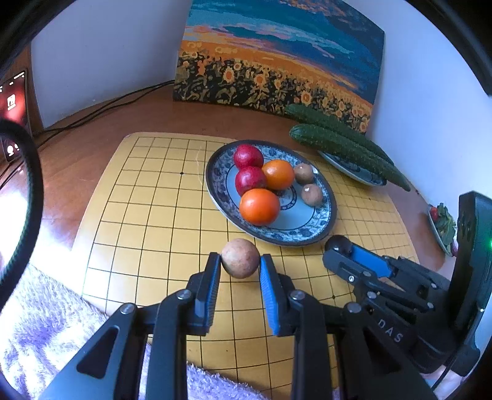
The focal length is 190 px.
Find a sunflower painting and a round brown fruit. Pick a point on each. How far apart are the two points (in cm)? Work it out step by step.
Sunflower painting: at (267, 56), depth ≈ 28.1 cm
Round brown fruit: at (240, 256), depth ≈ 11.1 cm
Difference in the image plane ≈ 33.8 cm
Depth difference = 28.1 - 11.1 = 17.0 cm
Straight-line distance = sqrt(difference in the image plane^2 + depth difference^2) = sqrt(33.8^2 + 17.0^2) = 37.8 cm
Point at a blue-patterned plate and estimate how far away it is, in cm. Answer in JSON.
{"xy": [299, 224], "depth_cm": 18.1}
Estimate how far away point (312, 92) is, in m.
0.34
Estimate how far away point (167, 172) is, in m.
0.19
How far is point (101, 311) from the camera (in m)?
0.09
